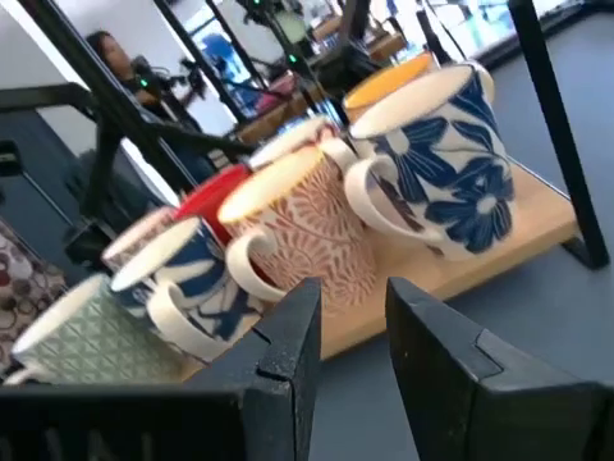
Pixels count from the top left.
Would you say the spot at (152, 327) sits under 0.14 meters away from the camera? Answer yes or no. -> No
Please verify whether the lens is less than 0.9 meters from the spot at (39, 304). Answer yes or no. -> No
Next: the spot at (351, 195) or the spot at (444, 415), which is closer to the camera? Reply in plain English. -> That's the spot at (444, 415).
